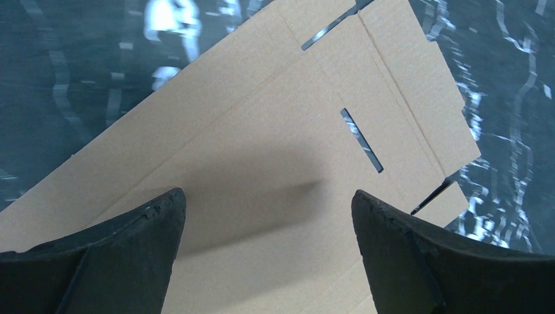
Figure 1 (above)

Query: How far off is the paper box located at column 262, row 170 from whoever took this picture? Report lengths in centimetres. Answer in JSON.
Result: {"value_cm": 15.9}
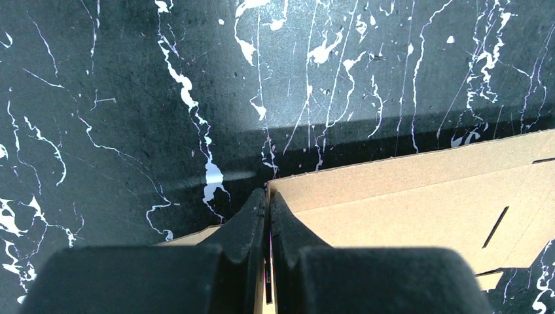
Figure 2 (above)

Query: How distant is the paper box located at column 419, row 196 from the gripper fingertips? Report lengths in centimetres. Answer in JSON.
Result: {"value_cm": 10.9}
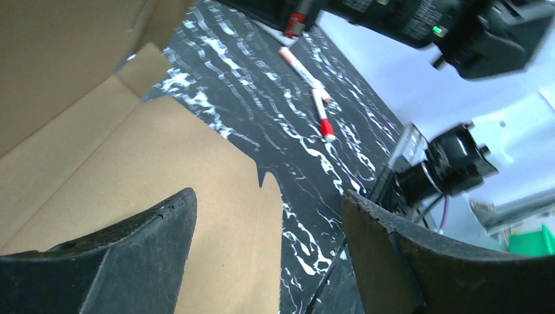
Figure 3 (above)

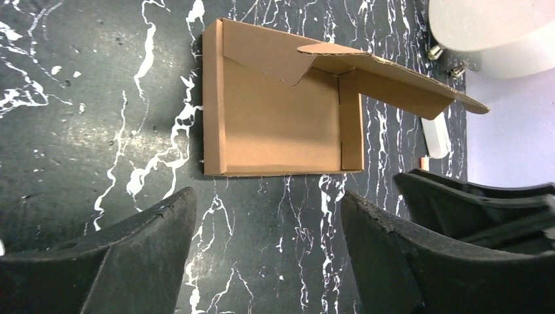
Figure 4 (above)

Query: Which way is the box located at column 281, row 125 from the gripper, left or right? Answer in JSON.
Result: {"value": "right"}
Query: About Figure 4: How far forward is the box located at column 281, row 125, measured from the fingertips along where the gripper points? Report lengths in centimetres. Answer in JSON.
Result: {"value_cm": 14.5}
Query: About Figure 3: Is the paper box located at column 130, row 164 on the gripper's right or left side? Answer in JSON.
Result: {"value": "left"}
